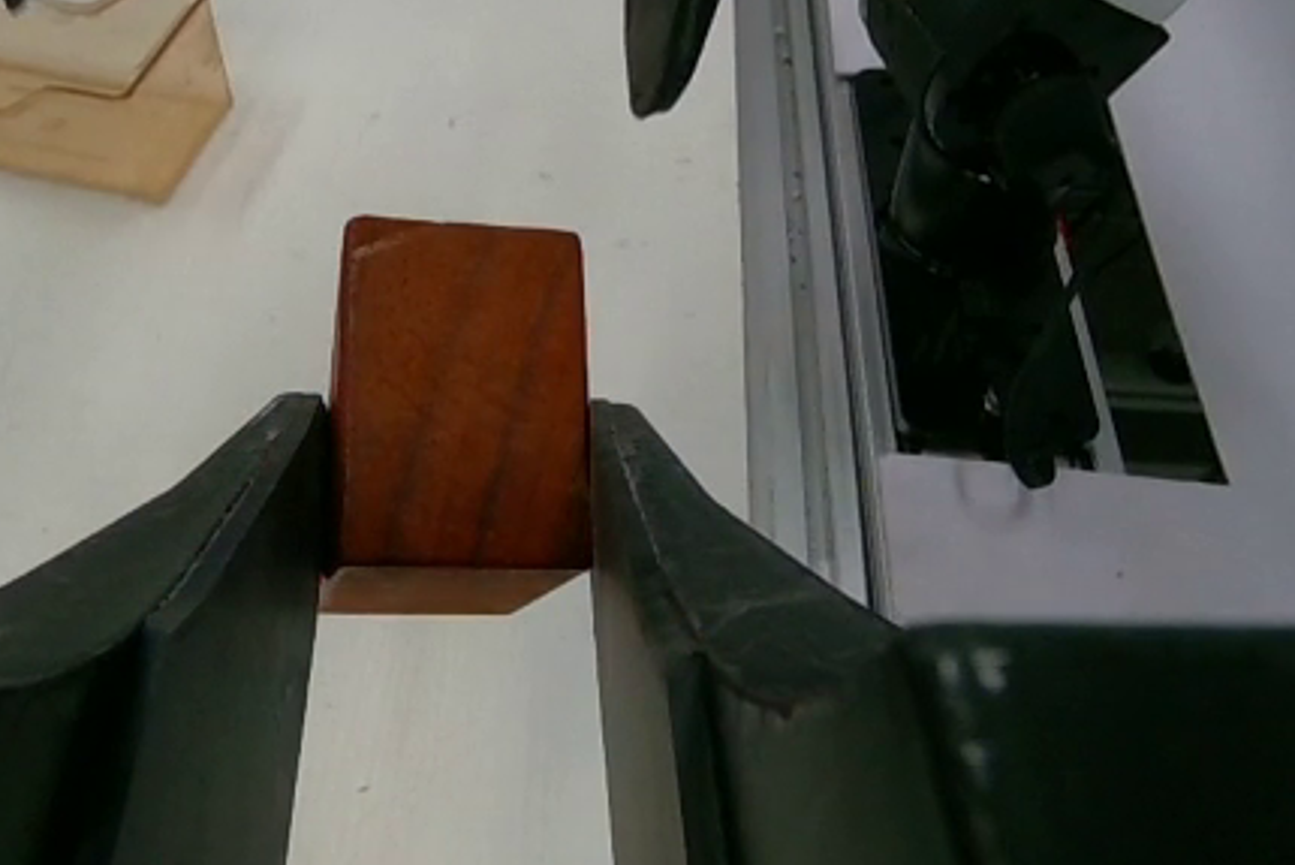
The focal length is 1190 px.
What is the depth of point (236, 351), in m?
0.467
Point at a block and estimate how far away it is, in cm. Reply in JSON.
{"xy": [459, 393], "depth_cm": 13.9}
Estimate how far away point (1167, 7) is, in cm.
36.4
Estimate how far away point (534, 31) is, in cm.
58.7
